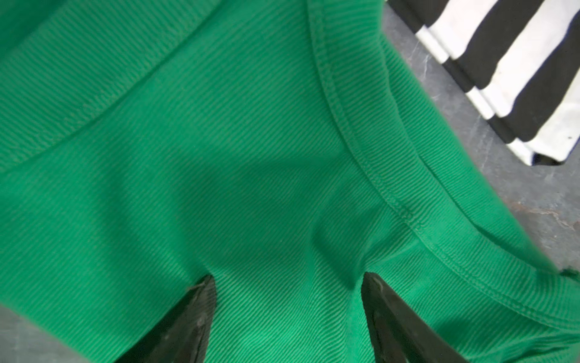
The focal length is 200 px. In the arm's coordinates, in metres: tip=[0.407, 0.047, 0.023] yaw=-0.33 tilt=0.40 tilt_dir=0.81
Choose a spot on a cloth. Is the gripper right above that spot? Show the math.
Cloth: pixel (232, 140)
Spot straight below the gripper: (289, 291)
Offset right in the image ≈ -0.023 m
Offset up in the image ≈ 0.065 m
Image right, in the arm's axes = (cos(yaw), sin(yaw)) = (cos(-0.33), sin(-0.33)) = (0.946, -0.324)
Image up, in the arm's axes = (-sin(yaw), cos(yaw)) = (0.324, 0.946)
Move = offset right × image right + offset up × image up = -0.023 × (0.946, -0.324) + 0.065 × (0.324, 0.946) = (-0.001, 0.069) m
New position = tip + move = (0.407, 0.047) + (-0.001, 0.069) = (0.406, 0.116) m
Length of the move = √((-0.001)² + 0.069²) = 0.069 m
Lined up (within 0.02 m)? 0.069 ≥ 0.02, so no
